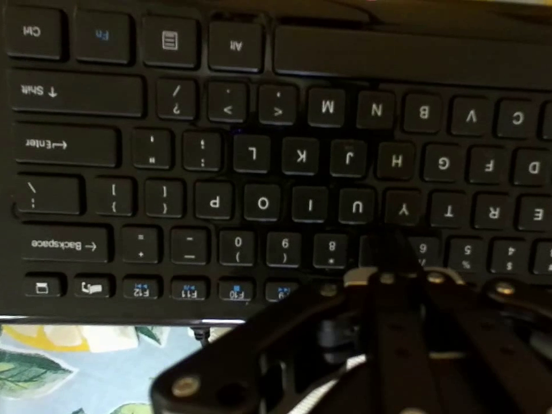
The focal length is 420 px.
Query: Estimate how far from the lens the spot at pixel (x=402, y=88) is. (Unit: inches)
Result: About 6 in.
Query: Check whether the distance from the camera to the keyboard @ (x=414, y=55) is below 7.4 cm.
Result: nope
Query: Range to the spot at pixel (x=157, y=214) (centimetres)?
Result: Depth: 17 cm.
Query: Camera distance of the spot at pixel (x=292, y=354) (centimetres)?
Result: 10 cm, roughly.
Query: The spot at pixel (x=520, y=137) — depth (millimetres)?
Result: It's 160 mm away.
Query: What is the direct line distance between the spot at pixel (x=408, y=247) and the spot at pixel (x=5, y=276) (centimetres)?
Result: Estimated: 16 cm.
